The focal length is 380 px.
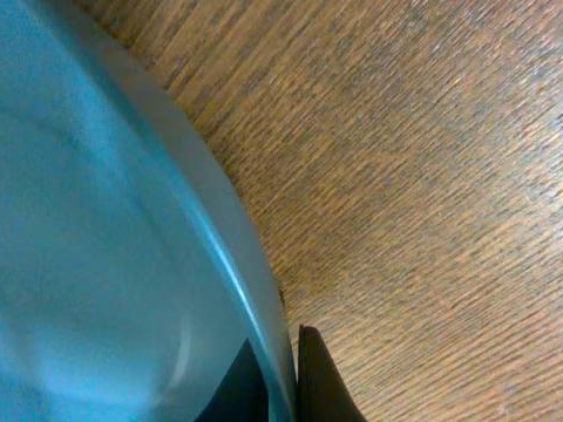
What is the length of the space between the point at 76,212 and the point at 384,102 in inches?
3.29

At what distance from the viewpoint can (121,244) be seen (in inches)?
4.07

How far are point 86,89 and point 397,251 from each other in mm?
84

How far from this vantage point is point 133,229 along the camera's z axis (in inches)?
3.99

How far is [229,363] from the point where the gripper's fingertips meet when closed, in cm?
2.1

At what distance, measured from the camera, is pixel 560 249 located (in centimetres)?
8.5

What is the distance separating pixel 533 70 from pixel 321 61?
41mm

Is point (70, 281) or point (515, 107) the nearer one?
point (515, 107)

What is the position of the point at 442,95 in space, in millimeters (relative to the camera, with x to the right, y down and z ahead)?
(33, -24, 79)

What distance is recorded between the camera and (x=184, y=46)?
0.084m

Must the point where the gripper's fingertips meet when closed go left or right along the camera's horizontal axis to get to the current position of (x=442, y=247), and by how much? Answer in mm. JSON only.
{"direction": "right", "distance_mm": 40}

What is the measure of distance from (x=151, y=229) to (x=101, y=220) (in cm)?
1.5

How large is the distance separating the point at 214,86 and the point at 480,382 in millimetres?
102

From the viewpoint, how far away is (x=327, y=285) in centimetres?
9.9

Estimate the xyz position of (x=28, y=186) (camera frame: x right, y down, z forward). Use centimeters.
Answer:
(-6.9, -0.7, 10.1)

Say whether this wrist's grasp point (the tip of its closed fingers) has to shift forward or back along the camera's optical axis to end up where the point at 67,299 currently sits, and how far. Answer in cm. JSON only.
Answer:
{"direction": "forward", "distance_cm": 1.8}

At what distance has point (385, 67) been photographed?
79mm

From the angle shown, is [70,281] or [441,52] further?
[70,281]

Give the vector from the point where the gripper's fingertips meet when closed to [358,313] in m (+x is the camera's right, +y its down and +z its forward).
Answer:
(0.022, -0.008, 0.005)

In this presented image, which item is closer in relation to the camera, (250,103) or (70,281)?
(250,103)

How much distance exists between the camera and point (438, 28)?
75 mm

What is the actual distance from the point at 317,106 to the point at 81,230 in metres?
0.072

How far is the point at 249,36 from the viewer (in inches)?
3.19

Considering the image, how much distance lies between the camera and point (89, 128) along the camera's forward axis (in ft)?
0.304

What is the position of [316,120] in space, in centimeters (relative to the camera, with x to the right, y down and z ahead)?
(0.8, -2.0, 8.5)
